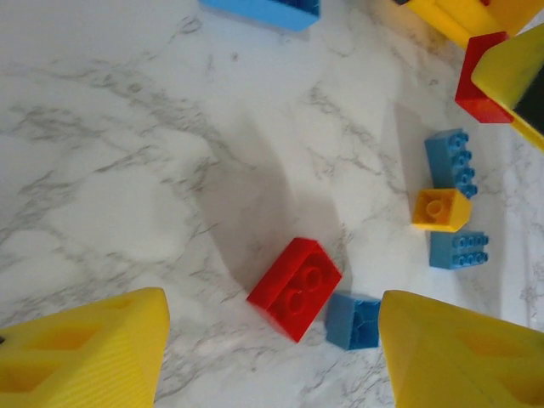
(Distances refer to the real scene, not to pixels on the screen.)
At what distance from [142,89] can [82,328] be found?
114 mm

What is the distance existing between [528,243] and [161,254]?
47.9 centimetres

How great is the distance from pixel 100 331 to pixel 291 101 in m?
0.17

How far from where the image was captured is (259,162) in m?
0.19

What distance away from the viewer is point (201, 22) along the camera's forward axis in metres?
0.17

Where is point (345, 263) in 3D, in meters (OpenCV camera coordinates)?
(0.052, 0.042, 0.231)

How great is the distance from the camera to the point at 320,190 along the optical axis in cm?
21.6

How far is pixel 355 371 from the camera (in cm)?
24.0

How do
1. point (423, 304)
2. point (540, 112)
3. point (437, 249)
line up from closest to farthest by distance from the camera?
1. point (423, 304)
2. point (540, 112)
3. point (437, 249)

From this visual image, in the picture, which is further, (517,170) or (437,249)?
(517,170)

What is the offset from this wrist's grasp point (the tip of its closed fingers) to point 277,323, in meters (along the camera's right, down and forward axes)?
(0.002, 0.032, 0.075)

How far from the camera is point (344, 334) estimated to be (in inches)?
8.03

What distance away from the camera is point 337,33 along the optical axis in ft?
0.73

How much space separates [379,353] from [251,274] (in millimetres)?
140

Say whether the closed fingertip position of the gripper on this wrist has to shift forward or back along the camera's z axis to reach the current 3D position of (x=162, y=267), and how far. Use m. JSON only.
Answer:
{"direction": "forward", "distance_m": 0.064}

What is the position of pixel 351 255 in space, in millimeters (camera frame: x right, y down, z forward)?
(57, 37, 235)

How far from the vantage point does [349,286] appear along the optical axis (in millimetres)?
235

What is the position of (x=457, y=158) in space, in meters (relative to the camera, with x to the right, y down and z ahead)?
(0.154, -0.036, 0.273)

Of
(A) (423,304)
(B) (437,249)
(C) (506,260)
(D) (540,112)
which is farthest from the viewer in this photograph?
(C) (506,260)

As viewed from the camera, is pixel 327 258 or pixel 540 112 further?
pixel 327 258

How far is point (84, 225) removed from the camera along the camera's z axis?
13.9 centimetres

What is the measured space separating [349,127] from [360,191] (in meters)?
0.05

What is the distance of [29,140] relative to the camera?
0.13 meters

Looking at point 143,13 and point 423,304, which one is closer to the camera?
point 423,304

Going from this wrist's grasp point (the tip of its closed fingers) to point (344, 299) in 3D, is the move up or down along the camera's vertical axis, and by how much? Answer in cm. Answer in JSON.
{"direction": "down", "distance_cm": 3.2}

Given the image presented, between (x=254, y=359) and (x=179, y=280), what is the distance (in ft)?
0.22

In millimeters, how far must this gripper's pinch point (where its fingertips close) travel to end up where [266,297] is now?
79
